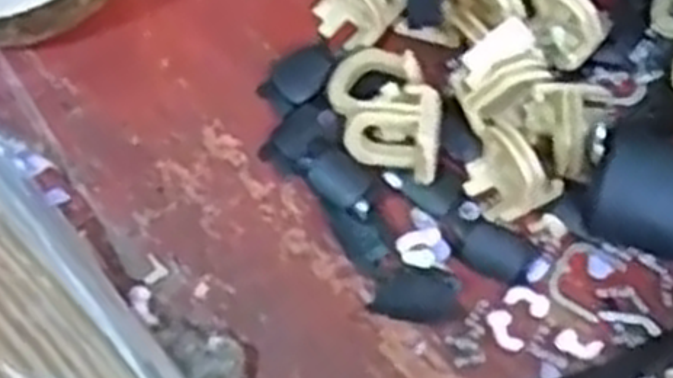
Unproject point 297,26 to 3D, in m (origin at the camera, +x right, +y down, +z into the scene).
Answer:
(-0.011, -0.047, 0.326)

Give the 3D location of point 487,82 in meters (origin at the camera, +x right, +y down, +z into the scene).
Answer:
(0.040, -0.028, 0.298)

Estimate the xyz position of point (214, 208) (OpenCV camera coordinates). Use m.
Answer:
(-0.033, 0.005, 0.317)

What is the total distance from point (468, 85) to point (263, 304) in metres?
0.080

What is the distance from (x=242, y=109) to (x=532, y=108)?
0.082 m

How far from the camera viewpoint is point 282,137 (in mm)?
317

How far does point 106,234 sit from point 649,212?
0.475ft

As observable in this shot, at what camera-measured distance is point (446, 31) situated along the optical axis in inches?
12.43

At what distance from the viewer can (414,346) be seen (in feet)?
0.986

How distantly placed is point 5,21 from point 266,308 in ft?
0.336

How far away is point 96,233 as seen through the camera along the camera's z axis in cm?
31.7

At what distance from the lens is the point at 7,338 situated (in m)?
0.297

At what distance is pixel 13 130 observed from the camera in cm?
32.6

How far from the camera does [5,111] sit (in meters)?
0.327

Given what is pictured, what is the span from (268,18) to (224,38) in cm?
1.4

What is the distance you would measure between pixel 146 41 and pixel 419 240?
0.098m

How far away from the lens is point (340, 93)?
1.013ft

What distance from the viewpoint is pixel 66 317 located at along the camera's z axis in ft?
0.986
